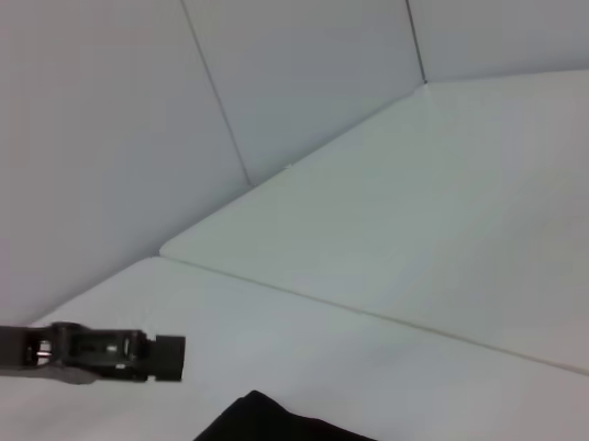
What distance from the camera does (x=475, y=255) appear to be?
58.3 cm

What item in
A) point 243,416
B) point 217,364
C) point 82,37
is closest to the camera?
point 243,416

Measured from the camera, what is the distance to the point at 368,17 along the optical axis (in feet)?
3.383

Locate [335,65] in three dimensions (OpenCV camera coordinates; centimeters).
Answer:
(6.2, -23.5, 100.9)

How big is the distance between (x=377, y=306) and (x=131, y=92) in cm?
43.7

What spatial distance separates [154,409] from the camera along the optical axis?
52.9 cm

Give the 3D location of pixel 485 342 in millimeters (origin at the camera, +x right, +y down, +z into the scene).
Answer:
(134, 86, 471)

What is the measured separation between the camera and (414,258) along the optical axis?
2.003 feet

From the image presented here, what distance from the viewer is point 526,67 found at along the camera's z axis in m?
0.991

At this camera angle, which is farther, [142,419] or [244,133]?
[244,133]

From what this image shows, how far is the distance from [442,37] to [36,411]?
80.0 centimetres

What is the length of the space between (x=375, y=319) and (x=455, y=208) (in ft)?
0.622

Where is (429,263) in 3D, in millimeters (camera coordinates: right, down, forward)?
(120, 39, 594)

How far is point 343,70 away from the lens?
3.348 ft

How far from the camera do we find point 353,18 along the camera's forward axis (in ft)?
3.324

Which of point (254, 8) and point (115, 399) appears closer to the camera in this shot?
point (115, 399)

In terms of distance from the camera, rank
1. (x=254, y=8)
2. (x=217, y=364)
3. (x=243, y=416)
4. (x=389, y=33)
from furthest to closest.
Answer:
1. (x=389, y=33)
2. (x=254, y=8)
3. (x=217, y=364)
4. (x=243, y=416)

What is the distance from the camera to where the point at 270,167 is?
0.966m

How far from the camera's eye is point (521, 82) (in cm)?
97.2

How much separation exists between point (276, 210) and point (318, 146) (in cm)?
21.3

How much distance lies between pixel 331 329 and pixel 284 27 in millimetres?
536

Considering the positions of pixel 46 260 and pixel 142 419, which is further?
pixel 46 260

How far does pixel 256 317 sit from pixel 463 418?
0.241m
